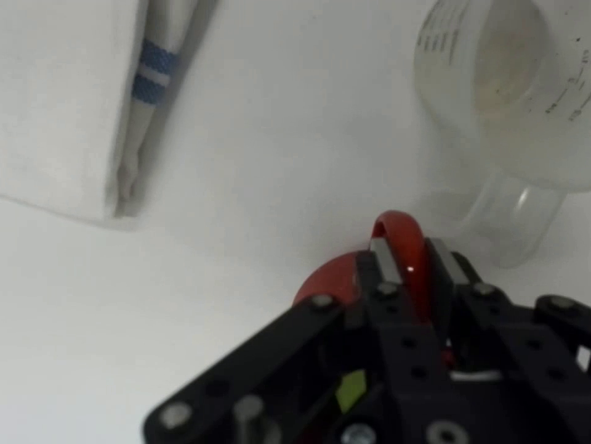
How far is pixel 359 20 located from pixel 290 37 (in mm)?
32

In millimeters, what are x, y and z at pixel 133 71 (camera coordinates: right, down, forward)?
(-67, -62, 192)

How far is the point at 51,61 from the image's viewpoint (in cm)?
19.3

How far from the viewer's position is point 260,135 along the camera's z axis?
0.735ft

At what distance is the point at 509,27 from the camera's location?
20.6 cm

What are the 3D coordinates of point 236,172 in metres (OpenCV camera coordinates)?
(-0.029, -0.025, 0.230)

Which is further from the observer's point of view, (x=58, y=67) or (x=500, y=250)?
(x=500, y=250)

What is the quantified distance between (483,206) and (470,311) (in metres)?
0.139

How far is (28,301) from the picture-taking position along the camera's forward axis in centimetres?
25.4

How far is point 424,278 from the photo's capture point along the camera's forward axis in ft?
0.505

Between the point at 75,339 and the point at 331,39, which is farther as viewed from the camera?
the point at 75,339

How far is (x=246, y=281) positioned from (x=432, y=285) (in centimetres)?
12.7

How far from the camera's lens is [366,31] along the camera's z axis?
0.207 m

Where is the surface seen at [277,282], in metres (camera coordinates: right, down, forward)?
(-0.010, 0.034, 0.255)

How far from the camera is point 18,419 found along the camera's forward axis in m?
0.285

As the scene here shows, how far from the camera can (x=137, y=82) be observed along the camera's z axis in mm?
197

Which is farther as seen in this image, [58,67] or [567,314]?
[58,67]

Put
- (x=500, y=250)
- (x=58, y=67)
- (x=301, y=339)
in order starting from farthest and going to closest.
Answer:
(x=500, y=250), (x=58, y=67), (x=301, y=339)

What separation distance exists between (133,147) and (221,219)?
56mm

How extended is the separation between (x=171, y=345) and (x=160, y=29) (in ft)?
0.559

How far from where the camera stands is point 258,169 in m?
0.230

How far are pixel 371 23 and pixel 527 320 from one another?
5.88 inches

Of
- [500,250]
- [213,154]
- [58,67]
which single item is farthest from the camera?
[500,250]
